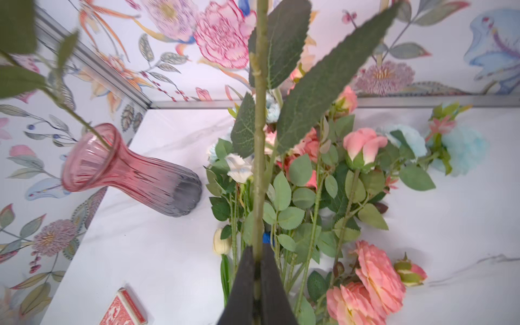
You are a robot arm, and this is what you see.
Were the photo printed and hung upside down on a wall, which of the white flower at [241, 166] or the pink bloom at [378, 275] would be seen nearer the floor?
the white flower
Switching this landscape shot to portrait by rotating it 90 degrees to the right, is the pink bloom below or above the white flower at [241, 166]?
below
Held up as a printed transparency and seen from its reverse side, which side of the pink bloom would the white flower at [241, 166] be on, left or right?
right
